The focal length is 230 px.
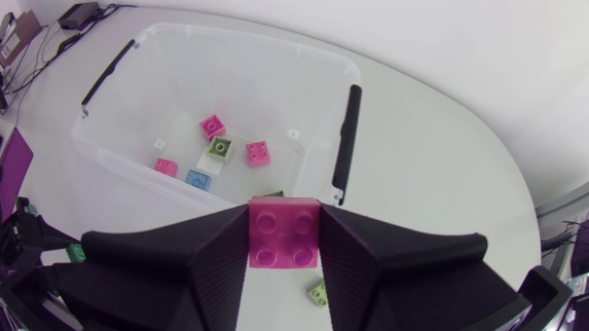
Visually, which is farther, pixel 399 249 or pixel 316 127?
pixel 316 127

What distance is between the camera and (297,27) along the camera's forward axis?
1.602 ft

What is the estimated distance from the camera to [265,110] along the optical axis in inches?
12.97

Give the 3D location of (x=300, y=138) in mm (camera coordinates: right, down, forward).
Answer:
(10, -44, 373)

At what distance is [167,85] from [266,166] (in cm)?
20.6

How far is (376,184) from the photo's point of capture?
374 mm

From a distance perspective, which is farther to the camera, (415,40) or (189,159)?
(415,40)

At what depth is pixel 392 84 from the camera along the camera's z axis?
466 millimetres

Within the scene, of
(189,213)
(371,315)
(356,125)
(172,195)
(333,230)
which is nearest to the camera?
(371,315)

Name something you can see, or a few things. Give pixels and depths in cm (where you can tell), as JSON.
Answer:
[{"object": "pale green brick", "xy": [220, 146], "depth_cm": 34.5}, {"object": "pink brick", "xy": [213, 126], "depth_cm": 36.0}, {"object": "clear container", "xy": [112, 143]}, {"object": "magenta brick", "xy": [284, 237], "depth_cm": 9.8}, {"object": "blue brick", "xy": [198, 180], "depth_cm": 31.9}]

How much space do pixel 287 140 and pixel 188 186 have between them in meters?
0.240

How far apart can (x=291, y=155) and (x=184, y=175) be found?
175mm

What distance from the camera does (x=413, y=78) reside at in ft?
1.603

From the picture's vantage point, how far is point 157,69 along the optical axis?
0.275 metres

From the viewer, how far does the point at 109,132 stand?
22.5 centimetres

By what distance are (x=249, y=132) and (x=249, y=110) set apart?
2.03 inches

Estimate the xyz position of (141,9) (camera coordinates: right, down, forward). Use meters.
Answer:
(-0.495, -0.492, 0.506)

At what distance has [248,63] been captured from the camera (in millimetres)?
259
